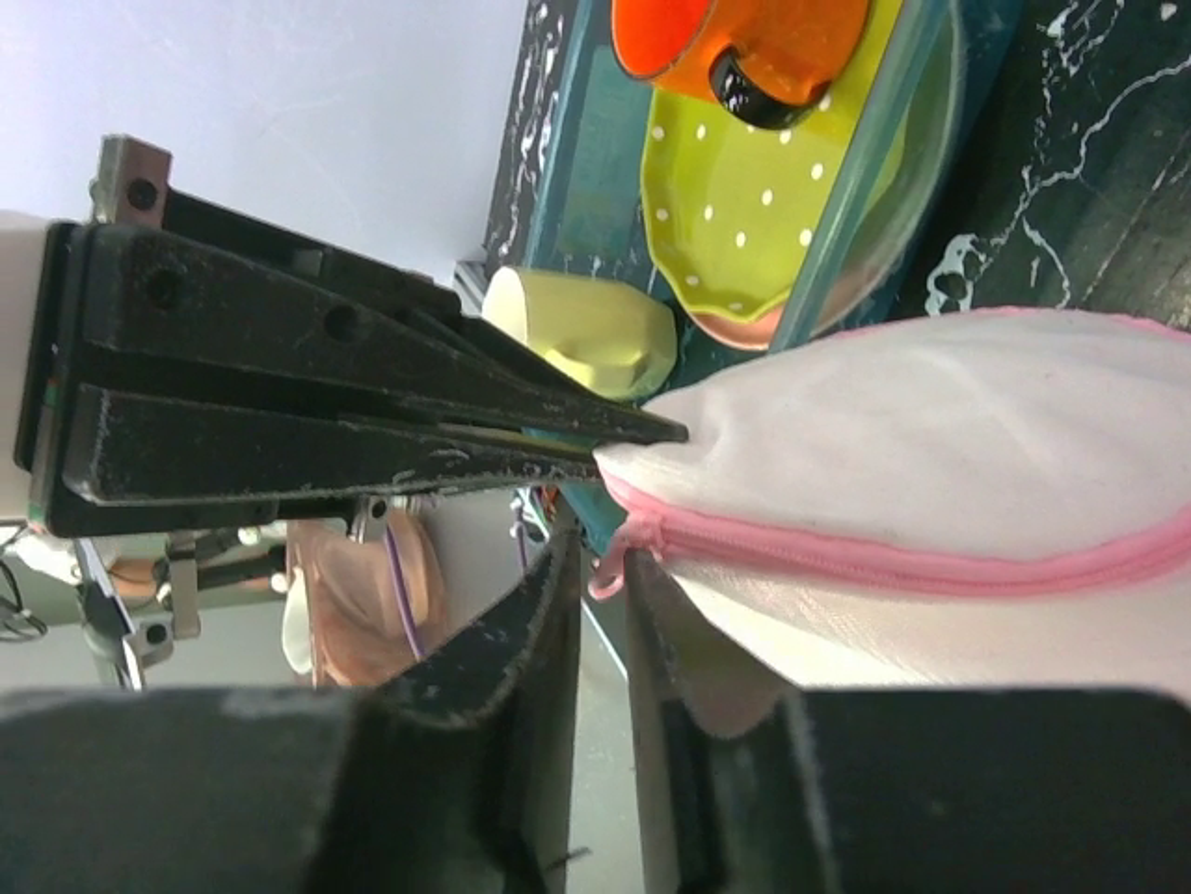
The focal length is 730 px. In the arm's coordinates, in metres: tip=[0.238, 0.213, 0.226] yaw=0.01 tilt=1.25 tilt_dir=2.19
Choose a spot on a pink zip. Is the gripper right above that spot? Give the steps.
Pink zip: at (672, 531)
Where the gripper would land: (1119, 510)
Error right in the image ≈ 0.005 m (measured parallel to the ground, though from here the point appears left of the landing spot)
Error up in the image ≈ 0.003 m
Image right, in the arm's axes = (cos(yaw), sin(yaw)) = (cos(0.01), sin(0.01)) = (1.000, 0.010)
Image up, in the arm's axes = (-sin(yaw), cos(yaw)) = (-0.010, 1.000)
Move = error right · image right + error up · image up = 0.005 · (1.000, 0.010) + 0.003 · (-0.010, 1.000) = (0.005, 0.003) m
Target = tip + move = (0.238, 0.213) + (0.005, 0.003) = (0.243, 0.216) m
Length of the move = √(0.005² + 0.003²) = 0.006 m
Lined up (within 0.02 m)? 0.006 < 0.02, so yes
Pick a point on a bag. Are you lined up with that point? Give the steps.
Bag: at (944, 498)
Where the gripper would land: (1119, 510)
Error right in the image ≈ 0.039 m (measured parallel to the ground, though from here the point appears left of the landing spot)
Error up in the image ≈ 0.010 m
Image right, in the arm's axes = (cos(yaw), sin(yaw)) = (cos(0.01), sin(0.01)) = (1.000, 0.010)
Image up, in the arm's axes = (-sin(yaw), cos(yaw)) = (-0.010, 1.000)
Move = error right · image right + error up · image up = 0.039 · (1.000, 0.010) + 0.010 · (-0.010, 1.000) = (0.039, 0.010) m
Target = tip + move = (0.238, 0.213) + (0.039, 0.010) = (0.277, 0.223) m
Length of the move = √(0.039² + 0.010²) = 0.040 m
Lined up (within 0.02 m)? 0.040 ≥ 0.02, so no
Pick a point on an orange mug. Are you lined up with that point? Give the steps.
Orange mug: at (758, 56)
Where the gripper would land: (1119, 510)
Error right in the image ≈ -0.093 m
Error up in the image ≈ 0.187 m
Image right, in the arm's axes = (cos(yaw), sin(yaw)) = (cos(0.01), sin(0.01)) = (1.000, 0.010)
Image up, in the arm's axes = (-sin(yaw), cos(yaw)) = (-0.010, 1.000)
Move = error right · image right + error up · image up = -0.093 · (1.000, 0.010) + 0.187 · (-0.010, 1.000) = (-0.095, 0.186) m
Target = tip + move = (0.238, 0.213) + (-0.095, 0.186) = (0.143, 0.399) m
Length of the move = √((-0.095)² + 0.186²) = 0.209 m
Lined up (within 0.02 m)? 0.209 ≥ 0.02, so no
